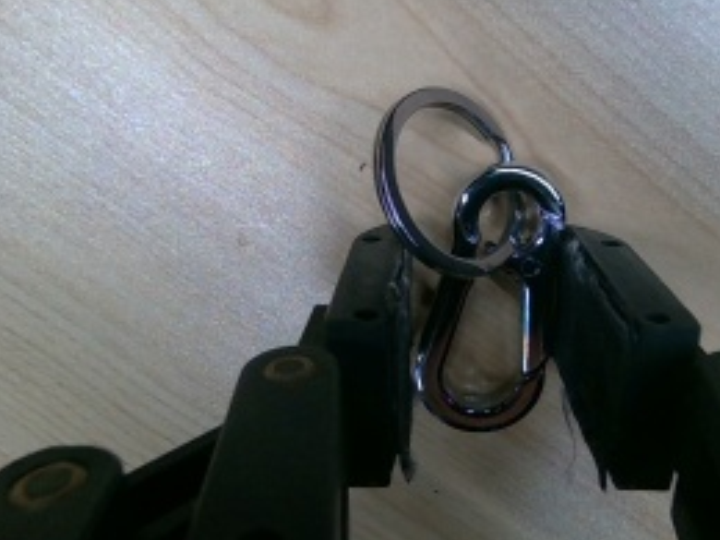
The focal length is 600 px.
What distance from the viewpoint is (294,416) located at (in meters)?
0.063

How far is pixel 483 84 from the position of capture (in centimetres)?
9.9

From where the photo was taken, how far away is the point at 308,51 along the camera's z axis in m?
0.102

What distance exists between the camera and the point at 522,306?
9.0 cm

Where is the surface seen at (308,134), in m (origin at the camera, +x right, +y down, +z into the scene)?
(-0.008, -0.023, 0.105)

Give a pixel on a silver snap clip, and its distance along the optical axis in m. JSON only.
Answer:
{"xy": [480, 402], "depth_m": 0.096}

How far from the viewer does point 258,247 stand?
111mm

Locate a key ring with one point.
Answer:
[405,159]

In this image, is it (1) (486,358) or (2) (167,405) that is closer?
(1) (486,358)

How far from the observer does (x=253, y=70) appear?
4.08 inches

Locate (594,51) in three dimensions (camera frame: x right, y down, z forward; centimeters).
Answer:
(3.9, -3.7, 9.5)

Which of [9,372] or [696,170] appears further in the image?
[9,372]

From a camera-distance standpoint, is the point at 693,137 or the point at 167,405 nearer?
the point at 693,137

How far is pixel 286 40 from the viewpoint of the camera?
0.334 ft

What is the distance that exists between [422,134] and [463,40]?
0.017 meters

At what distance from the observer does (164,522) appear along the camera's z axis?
0.063 meters

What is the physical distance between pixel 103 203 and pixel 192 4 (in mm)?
38

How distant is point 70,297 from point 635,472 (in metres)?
0.100

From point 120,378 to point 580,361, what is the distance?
0.280 ft
